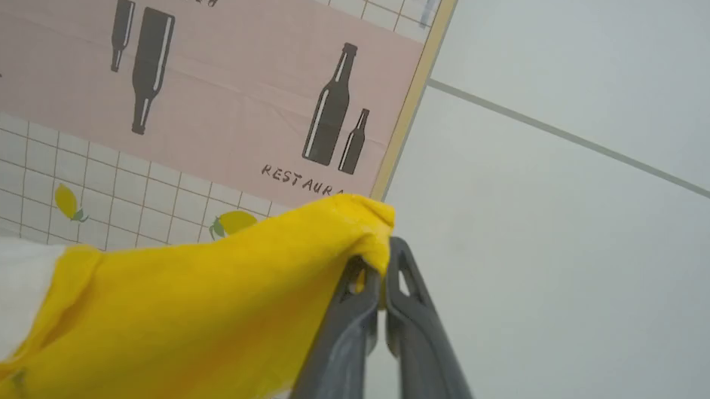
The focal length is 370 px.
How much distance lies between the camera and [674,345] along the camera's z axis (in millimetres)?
873

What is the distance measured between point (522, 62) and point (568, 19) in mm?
110

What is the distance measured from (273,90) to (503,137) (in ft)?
1.52

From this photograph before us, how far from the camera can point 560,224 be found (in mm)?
799

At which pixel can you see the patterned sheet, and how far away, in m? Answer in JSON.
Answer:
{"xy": [37, 93], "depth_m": 0.581}

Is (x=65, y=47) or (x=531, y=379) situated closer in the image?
(x=65, y=47)

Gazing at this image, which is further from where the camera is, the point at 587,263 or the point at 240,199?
the point at 587,263

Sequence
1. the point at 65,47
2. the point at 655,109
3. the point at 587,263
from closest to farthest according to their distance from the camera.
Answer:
1. the point at 65,47
2. the point at 655,109
3. the point at 587,263

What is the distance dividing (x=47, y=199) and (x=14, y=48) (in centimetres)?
23.7

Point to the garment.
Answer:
(172, 305)

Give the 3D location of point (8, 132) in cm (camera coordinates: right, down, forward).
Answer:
(-55.1, -10.8, 59.6)

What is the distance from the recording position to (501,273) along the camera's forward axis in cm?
83.0

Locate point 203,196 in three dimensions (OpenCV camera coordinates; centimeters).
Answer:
(-24.6, -0.4, 61.9)

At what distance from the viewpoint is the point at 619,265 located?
32.30 inches

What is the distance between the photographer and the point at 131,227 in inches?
24.93

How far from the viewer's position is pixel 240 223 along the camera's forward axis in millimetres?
628

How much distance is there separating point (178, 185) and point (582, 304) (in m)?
0.90

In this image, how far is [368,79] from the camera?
1.946ft

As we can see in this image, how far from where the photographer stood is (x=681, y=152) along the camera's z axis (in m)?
0.75
